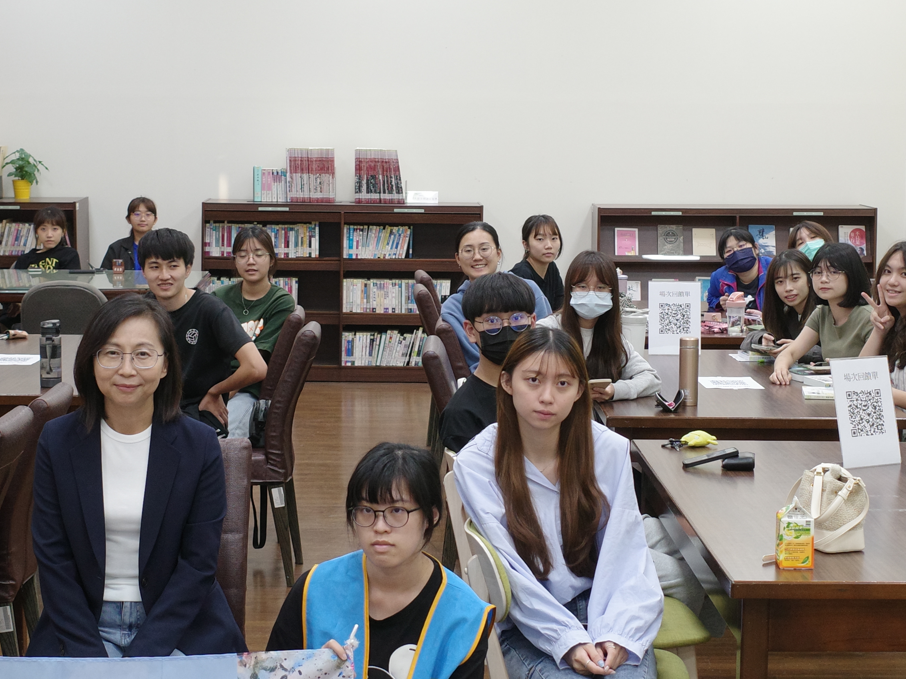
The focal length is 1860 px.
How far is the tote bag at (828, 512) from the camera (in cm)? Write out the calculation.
Opposite edges: (829, 462), (829, 553)
Actual size ≈ 20.5 cm
Size in the image = 553 - 462 = 91 px
Depth = focal length × actual size / size in the image = 1860 × 20.5 / 91 = 419.0 cm
